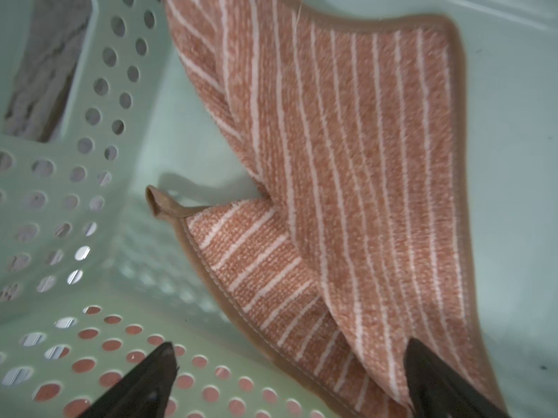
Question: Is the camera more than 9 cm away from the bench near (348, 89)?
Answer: This photo doesn't show any bench.

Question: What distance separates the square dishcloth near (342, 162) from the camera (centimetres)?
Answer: I'd say 13.9 cm.

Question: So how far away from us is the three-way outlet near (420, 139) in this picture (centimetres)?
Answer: I can't answer that: there isn't a three-way outlet in the photo.

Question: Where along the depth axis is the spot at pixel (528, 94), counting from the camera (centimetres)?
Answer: It's roughly 12.5 cm from the lens.

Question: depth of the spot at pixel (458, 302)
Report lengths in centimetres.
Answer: Roughly 13.5 cm from the viewpoint.

